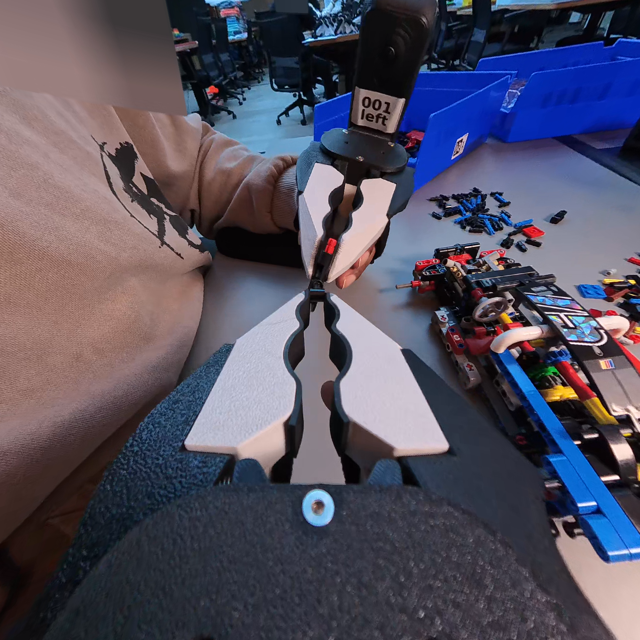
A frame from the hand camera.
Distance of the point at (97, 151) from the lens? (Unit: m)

0.21

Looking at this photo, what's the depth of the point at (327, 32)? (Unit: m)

2.20

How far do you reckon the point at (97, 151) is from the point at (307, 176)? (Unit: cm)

17

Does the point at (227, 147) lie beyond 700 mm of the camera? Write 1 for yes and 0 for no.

0

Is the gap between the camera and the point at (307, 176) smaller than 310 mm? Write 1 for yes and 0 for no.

1

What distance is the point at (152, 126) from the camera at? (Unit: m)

0.28

